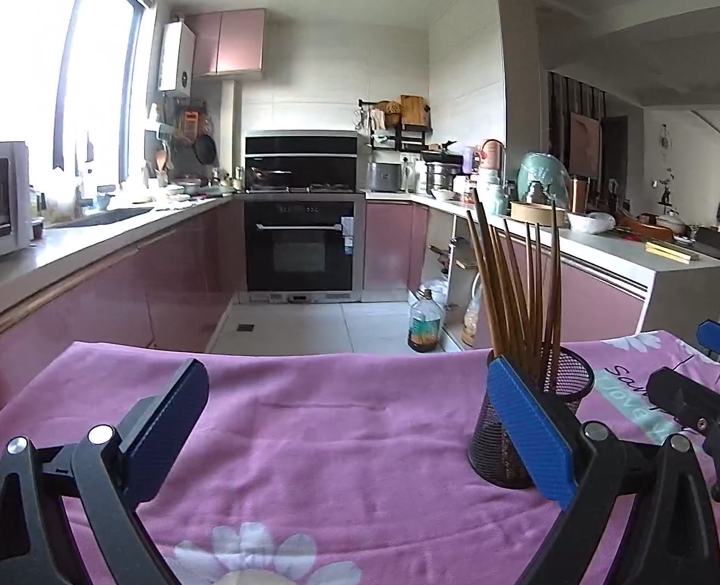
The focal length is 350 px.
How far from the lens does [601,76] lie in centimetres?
257.1

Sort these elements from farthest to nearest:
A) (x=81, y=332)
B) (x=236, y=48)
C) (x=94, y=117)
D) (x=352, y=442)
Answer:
(x=236, y=48), (x=94, y=117), (x=81, y=332), (x=352, y=442)

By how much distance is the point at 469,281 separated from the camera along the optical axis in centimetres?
177.6

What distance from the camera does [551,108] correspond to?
283.3 centimetres

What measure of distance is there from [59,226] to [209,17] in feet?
6.91

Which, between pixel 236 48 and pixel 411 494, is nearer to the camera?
pixel 411 494

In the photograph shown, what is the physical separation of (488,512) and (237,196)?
2.25 m

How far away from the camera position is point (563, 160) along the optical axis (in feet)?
9.90

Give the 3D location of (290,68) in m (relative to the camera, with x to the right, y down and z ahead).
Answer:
(-0.557, -1.800, 2.355)

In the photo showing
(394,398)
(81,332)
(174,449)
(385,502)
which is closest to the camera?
(174,449)

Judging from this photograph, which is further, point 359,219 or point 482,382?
point 359,219

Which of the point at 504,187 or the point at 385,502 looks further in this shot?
the point at 504,187

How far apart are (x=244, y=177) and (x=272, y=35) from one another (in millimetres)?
1260

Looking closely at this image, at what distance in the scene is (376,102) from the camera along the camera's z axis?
2.56m

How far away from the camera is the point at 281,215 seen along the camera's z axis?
222.4cm

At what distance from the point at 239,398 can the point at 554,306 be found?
0.31m

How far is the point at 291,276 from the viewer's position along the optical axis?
239.2 centimetres

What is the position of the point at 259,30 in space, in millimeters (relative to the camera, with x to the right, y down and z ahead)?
(-746, -1942, 1974)

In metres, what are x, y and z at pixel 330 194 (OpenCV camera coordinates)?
(-0.191, -0.644, 2.233)

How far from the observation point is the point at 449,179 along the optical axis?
6.600 ft

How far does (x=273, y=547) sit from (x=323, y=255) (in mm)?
2245

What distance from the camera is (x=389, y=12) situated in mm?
2070

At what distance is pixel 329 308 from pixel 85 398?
2130mm
